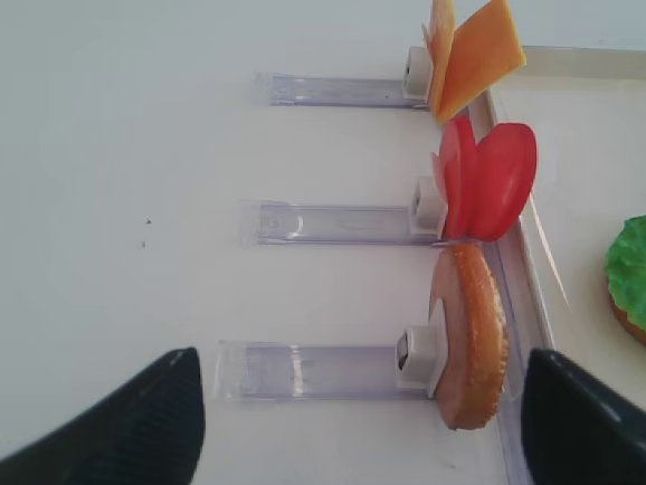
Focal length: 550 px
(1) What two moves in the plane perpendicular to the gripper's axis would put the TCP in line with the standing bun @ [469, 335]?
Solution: 50 millimeters to the right, then 59 millimeters down
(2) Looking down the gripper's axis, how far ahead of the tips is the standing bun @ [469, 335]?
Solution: 114 millimeters
